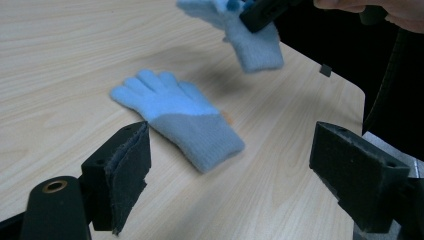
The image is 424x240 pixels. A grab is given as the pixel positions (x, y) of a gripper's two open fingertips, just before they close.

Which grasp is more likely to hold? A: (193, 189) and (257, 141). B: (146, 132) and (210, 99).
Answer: B

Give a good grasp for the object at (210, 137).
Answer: [[146, 134], [208, 96]]

